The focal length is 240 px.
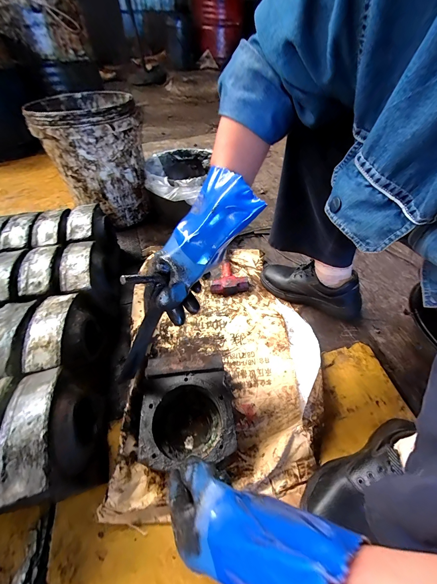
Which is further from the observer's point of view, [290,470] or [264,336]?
[264,336]

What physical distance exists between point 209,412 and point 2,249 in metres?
0.595

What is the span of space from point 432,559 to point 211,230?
0.350 m

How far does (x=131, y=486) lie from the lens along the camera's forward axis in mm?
383

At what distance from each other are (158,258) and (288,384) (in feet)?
1.233

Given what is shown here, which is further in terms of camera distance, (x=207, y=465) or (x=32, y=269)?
(x=32, y=269)

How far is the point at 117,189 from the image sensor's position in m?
0.743

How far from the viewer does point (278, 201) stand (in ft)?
1.560

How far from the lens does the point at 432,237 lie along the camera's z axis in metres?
0.222

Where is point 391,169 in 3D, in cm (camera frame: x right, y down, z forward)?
(15.5, -10.9, 21.2)

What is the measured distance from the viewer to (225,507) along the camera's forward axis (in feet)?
0.752

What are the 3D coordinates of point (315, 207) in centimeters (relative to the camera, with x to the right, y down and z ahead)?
(18.0, -15.6, 44.2)

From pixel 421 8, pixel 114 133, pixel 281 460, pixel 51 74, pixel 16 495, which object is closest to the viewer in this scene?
pixel 421 8

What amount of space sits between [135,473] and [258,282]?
0.520 meters

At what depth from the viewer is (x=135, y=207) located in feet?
2.665

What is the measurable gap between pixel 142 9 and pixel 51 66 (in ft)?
3.460

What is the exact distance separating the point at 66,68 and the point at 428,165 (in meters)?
1.692

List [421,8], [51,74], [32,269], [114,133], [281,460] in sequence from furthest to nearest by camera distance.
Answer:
[51,74]
[114,133]
[32,269]
[281,460]
[421,8]

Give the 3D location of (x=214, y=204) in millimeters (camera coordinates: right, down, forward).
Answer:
(-5, -110, 297)

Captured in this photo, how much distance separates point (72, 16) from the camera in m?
0.960

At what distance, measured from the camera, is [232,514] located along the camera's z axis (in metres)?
0.219

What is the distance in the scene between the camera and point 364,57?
200 mm

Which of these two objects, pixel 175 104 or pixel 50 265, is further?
pixel 175 104
